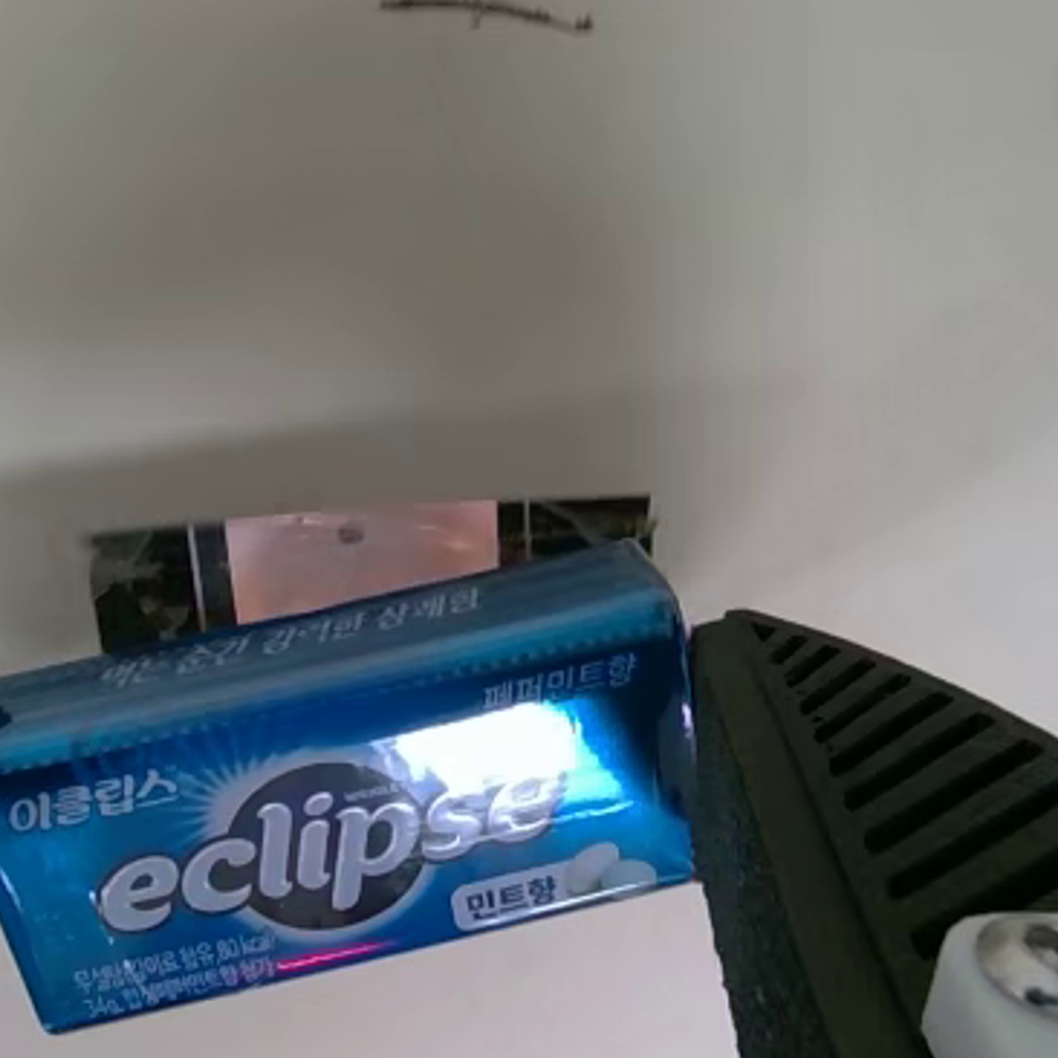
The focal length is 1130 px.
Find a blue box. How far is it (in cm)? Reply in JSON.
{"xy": [235, 807], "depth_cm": 11.4}
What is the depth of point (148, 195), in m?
0.119
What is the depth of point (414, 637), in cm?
11.6
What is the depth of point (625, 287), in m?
0.126
